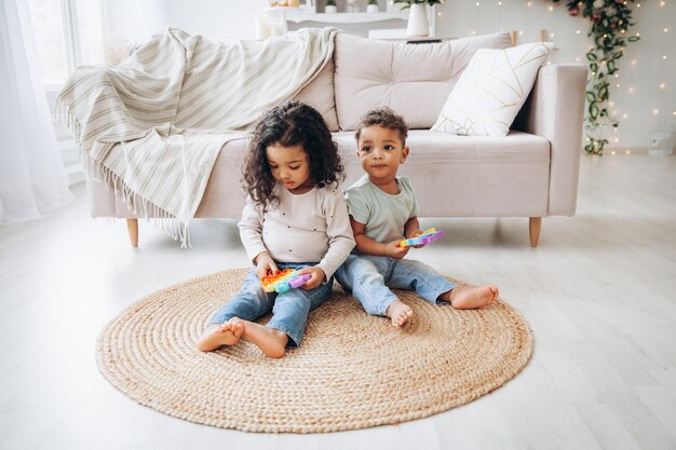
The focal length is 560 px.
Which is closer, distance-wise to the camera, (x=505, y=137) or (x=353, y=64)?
(x=505, y=137)

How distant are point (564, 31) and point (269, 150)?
13.7 feet

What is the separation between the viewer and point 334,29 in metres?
2.52

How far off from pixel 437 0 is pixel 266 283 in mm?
3520

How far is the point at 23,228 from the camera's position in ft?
7.63

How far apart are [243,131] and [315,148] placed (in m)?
0.93

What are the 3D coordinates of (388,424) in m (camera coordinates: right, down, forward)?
(0.08, 0.33, 0.94)

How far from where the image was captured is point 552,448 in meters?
0.87

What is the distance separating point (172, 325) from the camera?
1337mm

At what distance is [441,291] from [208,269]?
770 millimetres

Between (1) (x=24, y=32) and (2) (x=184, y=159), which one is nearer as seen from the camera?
(2) (x=184, y=159)

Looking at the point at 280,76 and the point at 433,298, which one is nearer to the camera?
the point at 433,298

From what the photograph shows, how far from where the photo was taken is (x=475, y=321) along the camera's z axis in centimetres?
134

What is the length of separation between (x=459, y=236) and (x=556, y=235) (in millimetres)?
371

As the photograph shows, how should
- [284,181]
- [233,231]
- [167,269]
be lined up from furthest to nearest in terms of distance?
[233,231] > [167,269] > [284,181]

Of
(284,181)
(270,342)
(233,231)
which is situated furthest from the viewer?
(233,231)

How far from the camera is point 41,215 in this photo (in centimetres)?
256

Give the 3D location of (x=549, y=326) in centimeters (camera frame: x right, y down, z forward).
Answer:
(50, 24, 133)

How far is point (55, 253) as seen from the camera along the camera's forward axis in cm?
198

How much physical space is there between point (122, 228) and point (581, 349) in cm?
185

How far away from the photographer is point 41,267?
1.83 meters

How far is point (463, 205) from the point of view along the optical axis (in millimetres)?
1955

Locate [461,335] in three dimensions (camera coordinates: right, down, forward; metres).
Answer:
(0.28, 0.25, 1.27)
